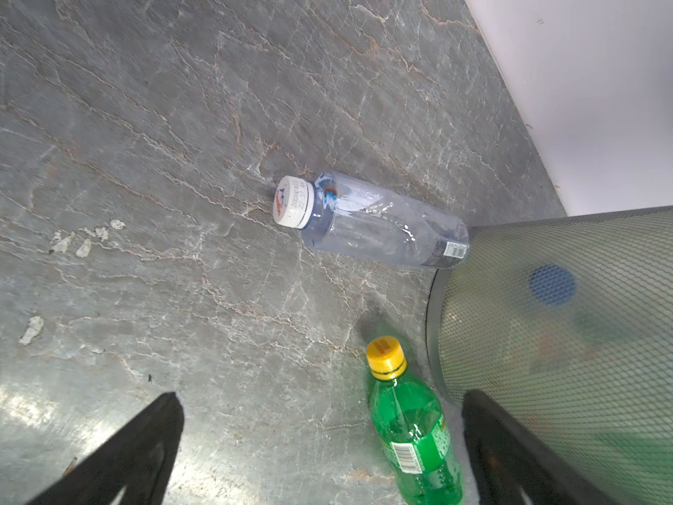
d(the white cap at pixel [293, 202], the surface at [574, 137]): 0.46 m
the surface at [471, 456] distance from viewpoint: 0.09 m
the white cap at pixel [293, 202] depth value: 0.18 m
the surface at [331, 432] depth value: 0.26 m
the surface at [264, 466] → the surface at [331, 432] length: 0.06 m
